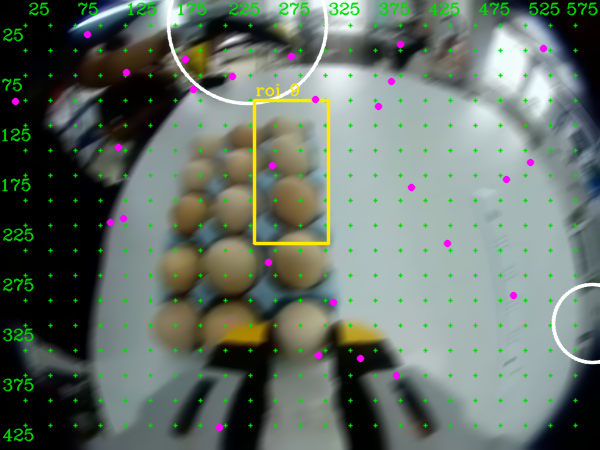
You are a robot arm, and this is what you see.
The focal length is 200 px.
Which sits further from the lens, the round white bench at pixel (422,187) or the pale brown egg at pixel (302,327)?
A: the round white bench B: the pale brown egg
A

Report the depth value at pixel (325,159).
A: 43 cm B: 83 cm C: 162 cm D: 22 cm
D

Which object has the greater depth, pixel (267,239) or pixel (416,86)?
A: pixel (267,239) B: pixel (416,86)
B

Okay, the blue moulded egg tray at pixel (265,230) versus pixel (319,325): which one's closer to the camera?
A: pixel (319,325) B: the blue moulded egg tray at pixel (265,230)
A

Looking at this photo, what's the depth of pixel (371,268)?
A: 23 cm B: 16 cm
B

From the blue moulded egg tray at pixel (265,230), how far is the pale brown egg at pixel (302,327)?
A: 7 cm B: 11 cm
A

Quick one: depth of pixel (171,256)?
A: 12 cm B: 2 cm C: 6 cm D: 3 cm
A

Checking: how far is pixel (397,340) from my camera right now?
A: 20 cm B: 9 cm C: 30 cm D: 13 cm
D

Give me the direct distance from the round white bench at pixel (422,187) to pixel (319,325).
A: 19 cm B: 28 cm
A

